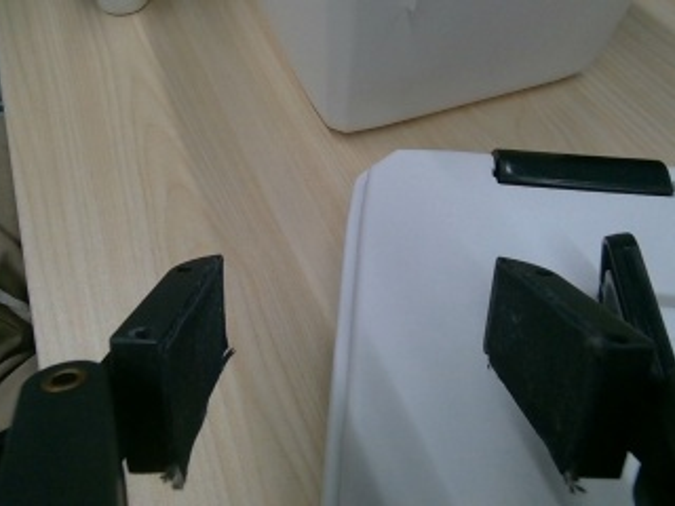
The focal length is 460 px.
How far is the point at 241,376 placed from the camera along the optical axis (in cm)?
16.8

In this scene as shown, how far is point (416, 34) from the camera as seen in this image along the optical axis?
0.186 m

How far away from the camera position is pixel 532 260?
16.5cm

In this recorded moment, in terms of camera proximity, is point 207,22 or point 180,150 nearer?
point 180,150

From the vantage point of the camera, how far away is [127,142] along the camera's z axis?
22.5 cm

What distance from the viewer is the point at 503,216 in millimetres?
174

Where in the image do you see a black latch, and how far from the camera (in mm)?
(581,171), 183 mm

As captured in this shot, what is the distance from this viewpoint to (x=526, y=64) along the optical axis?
230 mm

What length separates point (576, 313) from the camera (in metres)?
0.077

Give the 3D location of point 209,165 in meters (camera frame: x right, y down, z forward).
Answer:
(-0.062, -0.042, 0.219)

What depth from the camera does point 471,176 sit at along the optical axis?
0.184 metres

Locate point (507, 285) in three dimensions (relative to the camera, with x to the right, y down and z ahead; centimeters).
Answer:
(3.5, 0.7, 9.6)

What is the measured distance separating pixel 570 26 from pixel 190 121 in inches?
7.48

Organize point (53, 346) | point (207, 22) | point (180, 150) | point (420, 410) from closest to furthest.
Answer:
point (420, 410) → point (53, 346) → point (180, 150) → point (207, 22)

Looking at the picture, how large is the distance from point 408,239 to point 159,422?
0.117 m

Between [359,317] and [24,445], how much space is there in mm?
110

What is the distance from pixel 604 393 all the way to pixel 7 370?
1.019 ft
